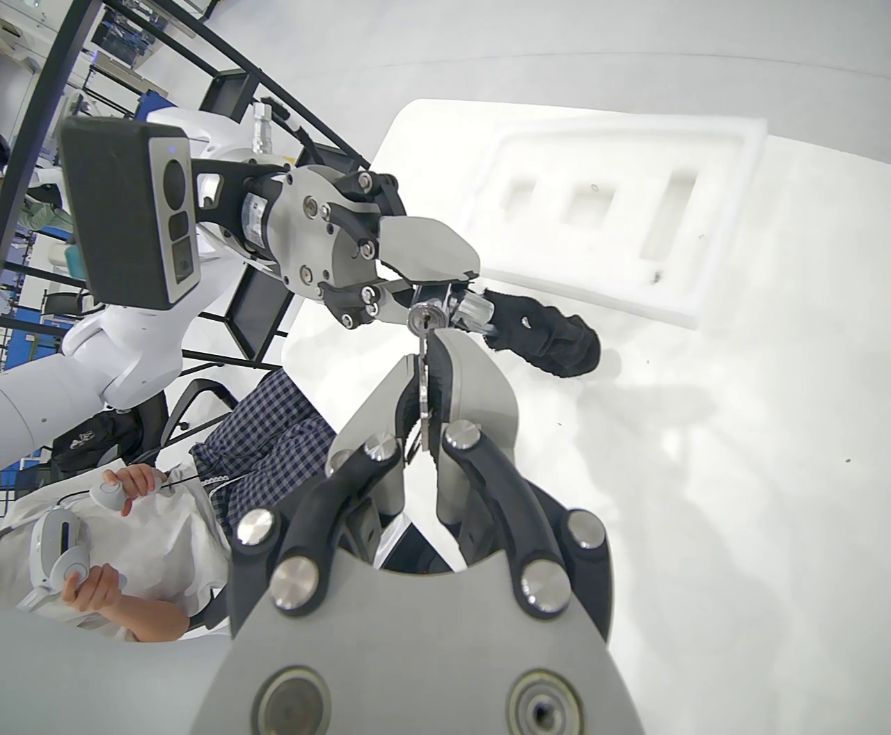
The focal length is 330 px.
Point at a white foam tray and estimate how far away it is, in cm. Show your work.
Location: (608, 210)
Edges: (582, 299), (627, 115)
Size in the image = sqrt((627 - 582)^2 + (299 - 115)^2) = 189 px
Physical size ≈ 21.5 cm
Distance = focal length * physical size / size in the image = 330 * 21.5 / 189 = 37.5 cm
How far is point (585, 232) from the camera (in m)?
0.37
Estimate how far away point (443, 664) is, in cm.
4.6
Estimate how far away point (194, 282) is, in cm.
15.0
